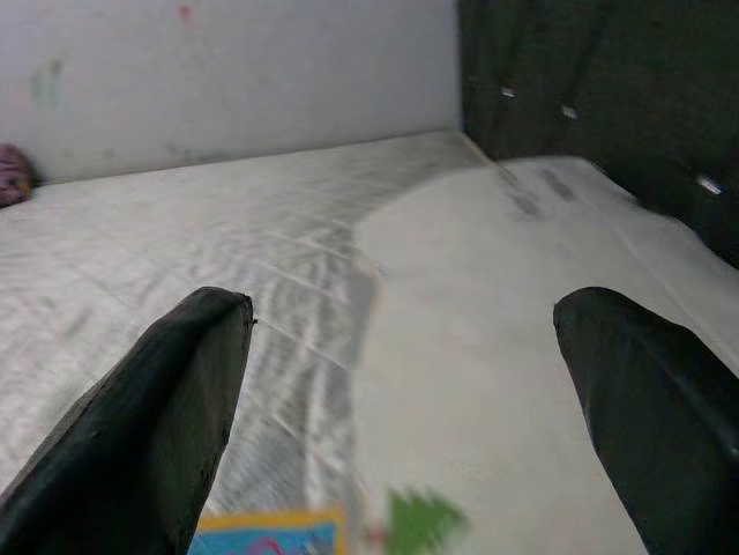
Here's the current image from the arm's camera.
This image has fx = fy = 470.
Q: Taking depth into account, what's the distance between the spot at pixel column 656, row 488 and the spot at pixel column 676, row 130? Reply in plain English.
A: Going straight from the spot at pixel column 656, row 488 to the spot at pixel column 676, row 130 covers 45.8 centimetres.
Q: From where the camera stands, is the spot at pixel column 522, row 264 or the spot at pixel column 517, row 535 closer? Reply in plain English.
A: Of the spot at pixel column 522, row 264 and the spot at pixel column 517, row 535, the lower depth value goes to the spot at pixel column 517, row 535.
Q: How far is the spot at pixel column 561, row 96 from me, looking through this camera? Reply in plain English.
A: The camera is separated from the spot at pixel column 561, row 96 by 65.0 centimetres.
Q: From this vantage point, how far off is the spot at pixel column 656, row 488? Reply in plain English.
A: Seen from the camera, the spot at pixel column 656, row 488 lies at a depth of 7.2 centimetres.
